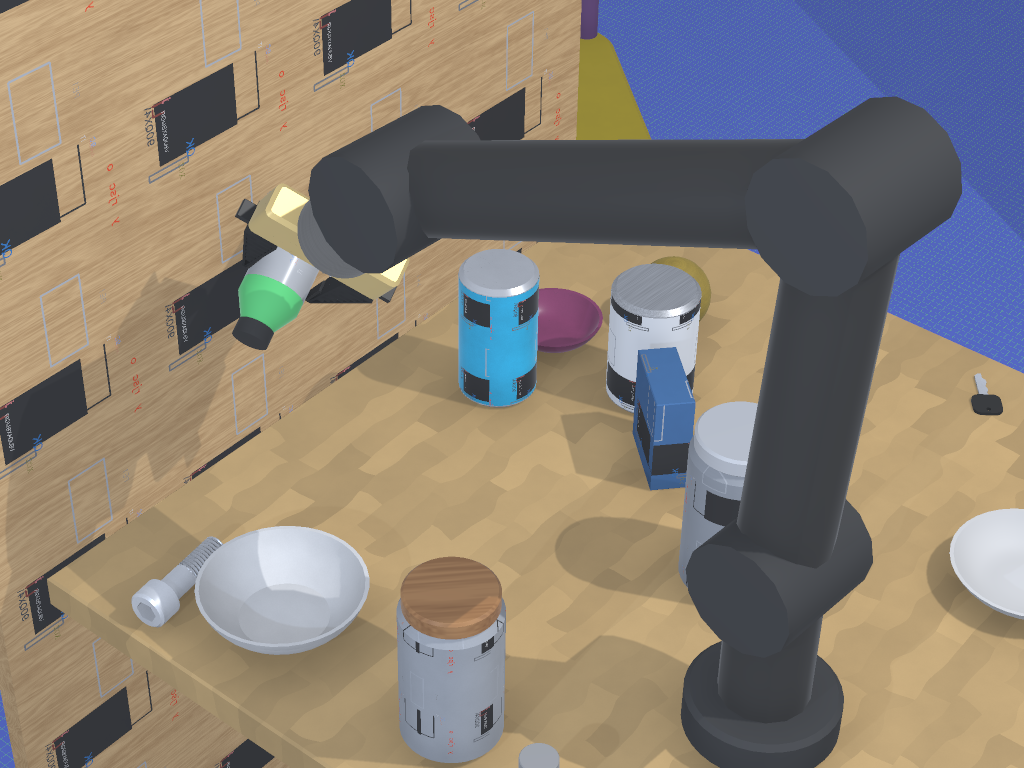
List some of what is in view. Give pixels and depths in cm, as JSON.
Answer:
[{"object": "bowl", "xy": [566, 320], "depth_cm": 186.7}, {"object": "can", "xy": [650, 323], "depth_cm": 170.6}]

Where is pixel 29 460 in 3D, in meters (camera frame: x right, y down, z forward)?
(-0.371, 0.059, 1.622)

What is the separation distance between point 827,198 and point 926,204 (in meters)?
0.07

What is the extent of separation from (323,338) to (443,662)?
0.53 meters

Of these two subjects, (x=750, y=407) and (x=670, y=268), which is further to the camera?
(x=670, y=268)

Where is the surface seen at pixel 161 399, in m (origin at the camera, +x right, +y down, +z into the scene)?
(-0.285, 0.013, 1.719)

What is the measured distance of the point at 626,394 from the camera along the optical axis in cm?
176.0

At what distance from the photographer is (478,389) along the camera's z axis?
5.789 feet

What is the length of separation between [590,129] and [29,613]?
1.03 metres

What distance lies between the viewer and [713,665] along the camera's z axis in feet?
4.91

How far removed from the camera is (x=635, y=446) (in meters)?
1.74

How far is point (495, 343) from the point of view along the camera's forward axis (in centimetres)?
172.9

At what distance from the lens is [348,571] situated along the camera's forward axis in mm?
1584

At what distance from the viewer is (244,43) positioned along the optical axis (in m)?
1.62

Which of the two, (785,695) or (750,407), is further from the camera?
(750,407)

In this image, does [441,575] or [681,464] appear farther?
[681,464]

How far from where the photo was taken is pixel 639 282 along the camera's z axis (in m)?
1.73

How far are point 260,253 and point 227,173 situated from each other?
0.09 m
